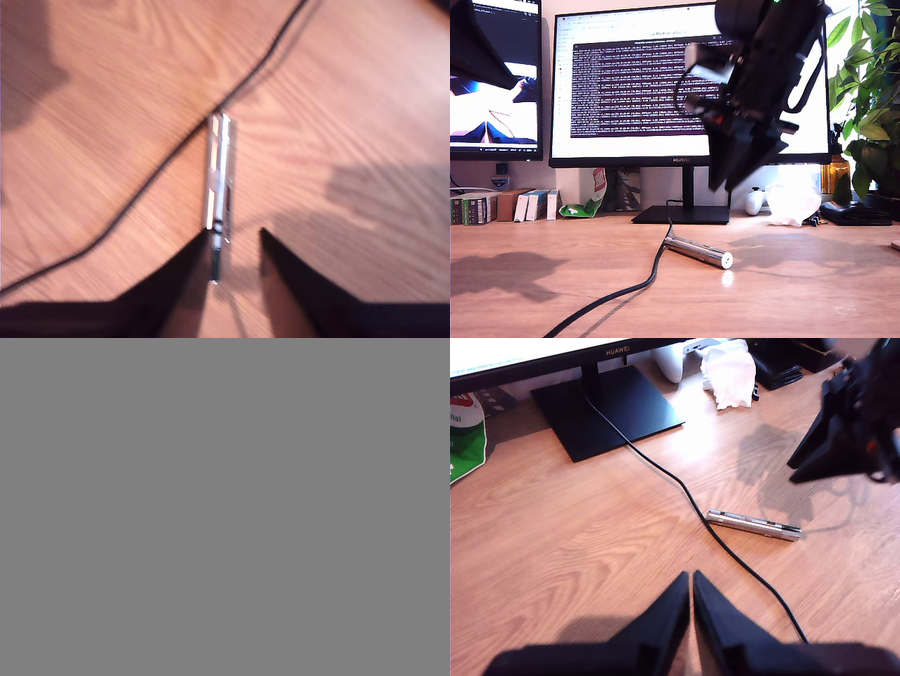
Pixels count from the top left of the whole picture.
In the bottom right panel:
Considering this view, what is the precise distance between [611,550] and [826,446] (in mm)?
240

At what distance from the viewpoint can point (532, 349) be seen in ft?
1.119

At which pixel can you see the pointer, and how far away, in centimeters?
(754,524), 37.4 centimeters

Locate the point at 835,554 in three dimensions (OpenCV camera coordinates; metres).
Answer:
(0.179, 0.048, 0.374)

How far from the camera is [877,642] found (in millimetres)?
315

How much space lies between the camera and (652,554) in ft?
1.168

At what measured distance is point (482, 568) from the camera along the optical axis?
1.083ft

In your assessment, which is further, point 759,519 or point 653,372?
point 653,372

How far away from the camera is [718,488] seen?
0.424 m

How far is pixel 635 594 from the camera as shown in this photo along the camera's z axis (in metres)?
0.326

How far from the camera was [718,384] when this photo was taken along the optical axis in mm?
530

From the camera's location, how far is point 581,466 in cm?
42.8

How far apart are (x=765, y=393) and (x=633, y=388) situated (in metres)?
0.233

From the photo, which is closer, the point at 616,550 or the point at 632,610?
the point at 632,610

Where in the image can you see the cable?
(692, 501)

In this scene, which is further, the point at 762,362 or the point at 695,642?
the point at 762,362

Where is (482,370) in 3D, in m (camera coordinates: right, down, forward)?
(-0.205, -0.147, 0.327)

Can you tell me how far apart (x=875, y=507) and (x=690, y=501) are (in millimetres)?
245

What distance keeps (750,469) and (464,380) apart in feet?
1.150
